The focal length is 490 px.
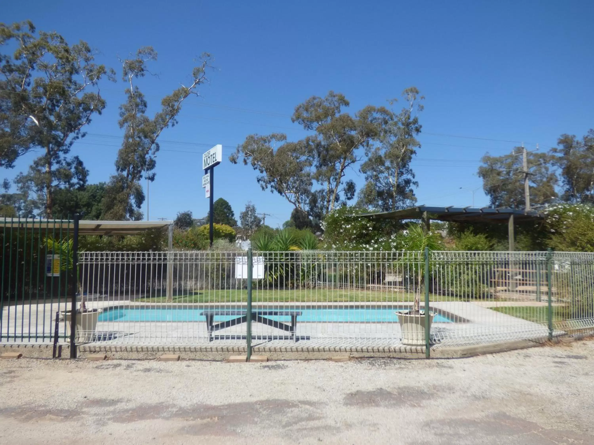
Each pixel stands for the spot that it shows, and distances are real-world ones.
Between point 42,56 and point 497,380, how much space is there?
34.6 m

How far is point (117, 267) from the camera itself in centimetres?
1419

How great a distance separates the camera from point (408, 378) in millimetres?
7434

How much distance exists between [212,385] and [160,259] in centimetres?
407

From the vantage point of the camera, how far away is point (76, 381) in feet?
23.8

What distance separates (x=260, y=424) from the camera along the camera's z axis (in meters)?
5.57

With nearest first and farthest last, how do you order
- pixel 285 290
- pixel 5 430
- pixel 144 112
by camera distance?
pixel 5 430 → pixel 285 290 → pixel 144 112

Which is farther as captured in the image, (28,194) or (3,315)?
(28,194)

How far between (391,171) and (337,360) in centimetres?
3209

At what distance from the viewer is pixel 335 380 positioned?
24.2ft

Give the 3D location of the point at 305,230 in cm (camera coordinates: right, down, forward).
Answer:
(37, 34, 2048)

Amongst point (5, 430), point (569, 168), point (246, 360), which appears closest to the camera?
point (5, 430)

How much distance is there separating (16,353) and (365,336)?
6.32 metres

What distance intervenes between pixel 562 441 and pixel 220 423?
3643mm

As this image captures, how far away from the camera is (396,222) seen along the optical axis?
22.0 m

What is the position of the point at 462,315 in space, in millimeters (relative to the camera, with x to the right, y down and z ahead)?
(3215, 1811, 9570)

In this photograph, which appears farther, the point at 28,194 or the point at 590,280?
the point at 28,194

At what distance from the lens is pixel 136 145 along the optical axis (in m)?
34.9

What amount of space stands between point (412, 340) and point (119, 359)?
17.1 ft

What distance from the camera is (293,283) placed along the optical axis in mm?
10383

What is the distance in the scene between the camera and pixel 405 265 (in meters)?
9.70

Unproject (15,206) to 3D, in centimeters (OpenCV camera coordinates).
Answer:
(-2196, -121, 3828)

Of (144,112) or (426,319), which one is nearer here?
(426,319)
